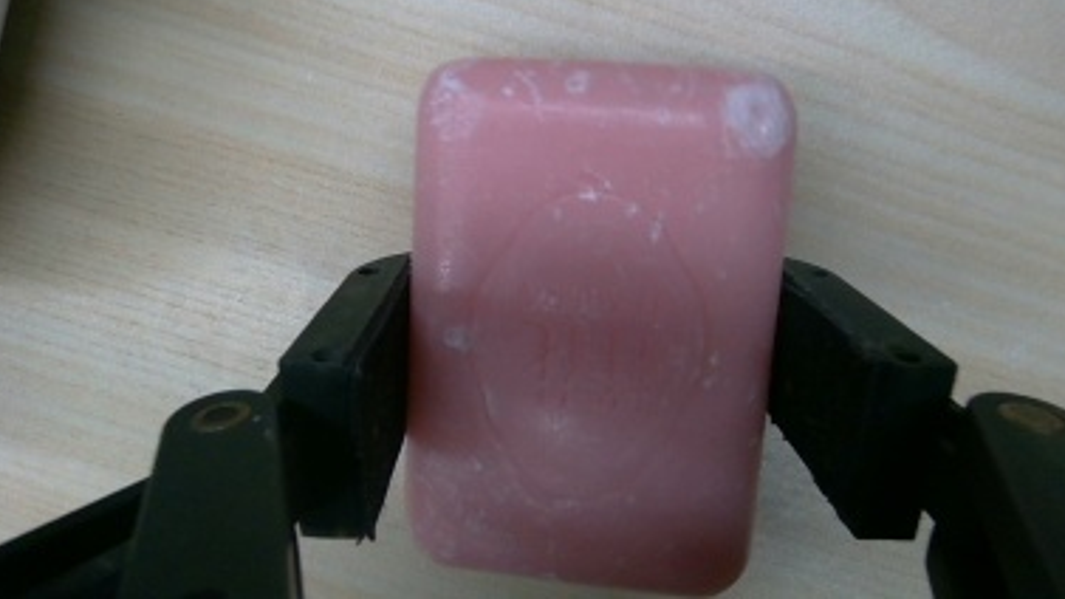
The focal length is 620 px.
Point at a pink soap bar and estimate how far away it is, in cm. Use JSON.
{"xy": [605, 168], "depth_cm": 7.6}
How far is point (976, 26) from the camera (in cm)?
10.3
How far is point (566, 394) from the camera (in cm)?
8.1
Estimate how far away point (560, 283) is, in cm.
7.9
